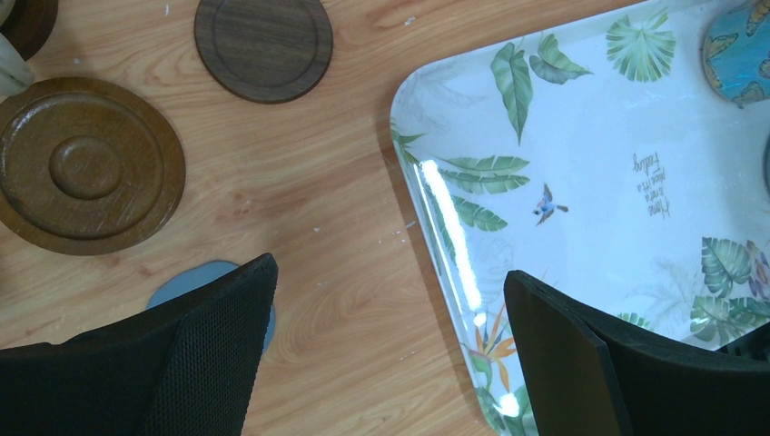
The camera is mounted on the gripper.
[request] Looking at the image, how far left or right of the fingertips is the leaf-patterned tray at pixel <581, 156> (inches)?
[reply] 6.1 inches right
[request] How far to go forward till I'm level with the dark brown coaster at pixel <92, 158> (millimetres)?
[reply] about 101 millimetres
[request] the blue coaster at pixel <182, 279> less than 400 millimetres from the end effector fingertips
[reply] yes
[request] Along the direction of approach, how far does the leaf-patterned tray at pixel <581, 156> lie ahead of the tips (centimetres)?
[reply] about 16.9 centimetres
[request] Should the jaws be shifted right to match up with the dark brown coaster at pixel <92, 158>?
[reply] no
